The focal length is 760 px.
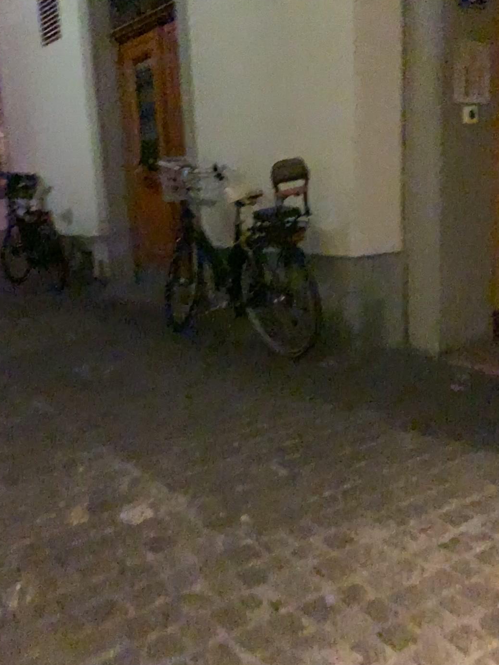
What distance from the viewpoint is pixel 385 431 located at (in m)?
3.10

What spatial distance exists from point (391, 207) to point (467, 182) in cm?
44

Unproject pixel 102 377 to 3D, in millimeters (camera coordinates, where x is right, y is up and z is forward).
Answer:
(-770, -236, 4018)

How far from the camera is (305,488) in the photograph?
2638 millimetres

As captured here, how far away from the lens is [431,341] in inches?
160

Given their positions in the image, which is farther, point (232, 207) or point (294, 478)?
point (232, 207)

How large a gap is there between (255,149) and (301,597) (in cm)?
320

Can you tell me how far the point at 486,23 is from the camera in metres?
3.91

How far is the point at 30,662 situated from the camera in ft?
5.98

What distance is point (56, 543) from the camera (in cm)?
236

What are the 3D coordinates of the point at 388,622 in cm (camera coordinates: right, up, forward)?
(35, -72, 188)

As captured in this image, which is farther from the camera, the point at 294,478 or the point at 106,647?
the point at 294,478

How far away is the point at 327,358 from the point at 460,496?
5.28 ft

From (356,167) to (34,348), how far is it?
7.26 feet

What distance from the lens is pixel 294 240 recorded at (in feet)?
14.1

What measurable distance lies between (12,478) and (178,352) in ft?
5.44

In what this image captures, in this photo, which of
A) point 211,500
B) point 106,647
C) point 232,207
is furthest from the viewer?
point 232,207

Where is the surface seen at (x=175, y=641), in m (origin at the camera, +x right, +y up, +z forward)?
(-0.18, -0.76, 1.87)

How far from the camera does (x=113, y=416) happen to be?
343cm

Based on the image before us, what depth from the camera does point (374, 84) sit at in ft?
12.9

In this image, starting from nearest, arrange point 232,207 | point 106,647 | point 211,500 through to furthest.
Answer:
1. point 106,647
2. point 211,500
3. point 232,207

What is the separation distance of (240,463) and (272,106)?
2407mm
